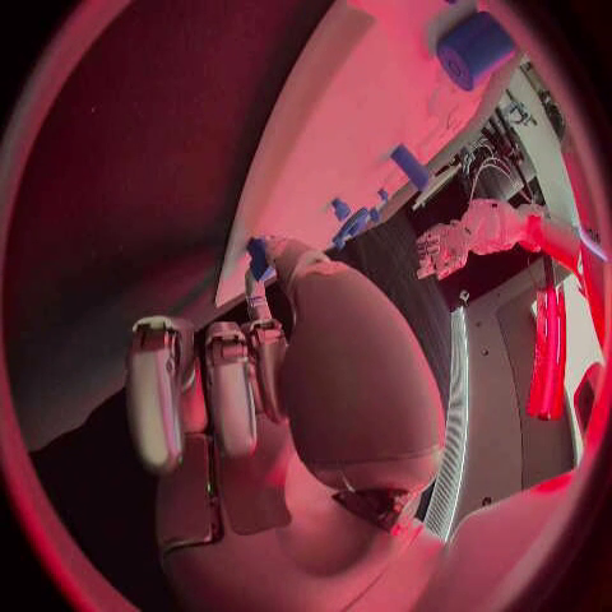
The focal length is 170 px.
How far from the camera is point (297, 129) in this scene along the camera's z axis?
0.187 feet
